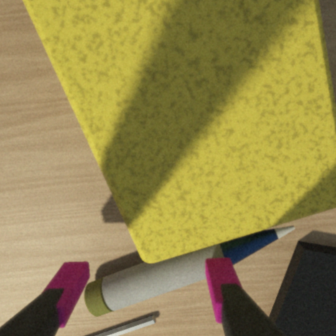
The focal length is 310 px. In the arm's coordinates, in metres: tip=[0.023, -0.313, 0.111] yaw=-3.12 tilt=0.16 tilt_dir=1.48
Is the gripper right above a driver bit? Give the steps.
Driver bit: pixel (113, 332)
Going straight down, the gripper lands at: (151, 243)
Error right in the image: about -0.020 m
Error up in the image: about -0.047 m
Image right, in the arm's axes = (cos(yaw), sin(yaw)) = (cos(-3.12), sin(-3.12)) = (-1.000, -0.022)
Image up, in the arm's axes = (-sin(yaw), cos(yaw)) = (0.022, -1.000)
Move = error right * image right + error up * image up = -0.020 * (-1.000, -0.022) + (-0.047) * (0.022, -1.000) = (0.019, 0.047) m
Goal = tip + move = (0.023, -0.313) + (0.019, 0.047) = (0.042, -0.266) m
Length of the move = sqrt(0.019^2 + 0.047^2) = 0.051 m
Lined up (within 0.02 m)? 0.051 >= 0.02, so no
